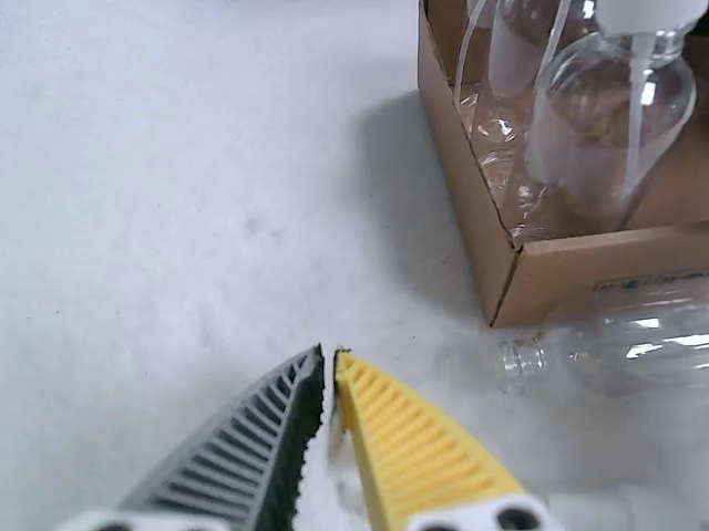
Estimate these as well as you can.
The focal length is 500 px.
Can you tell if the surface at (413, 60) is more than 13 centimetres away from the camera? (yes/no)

Yes

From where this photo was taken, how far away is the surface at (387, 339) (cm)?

Approx. 19.5 centimetres

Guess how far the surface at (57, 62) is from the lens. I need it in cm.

Approx. 32.3 centimetres

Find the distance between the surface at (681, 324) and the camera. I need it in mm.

Approx. 185 millimetres

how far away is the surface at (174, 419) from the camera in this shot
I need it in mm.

Approx. 188 millimetres

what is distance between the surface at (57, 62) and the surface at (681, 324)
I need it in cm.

Approx. 37.5 centimetres

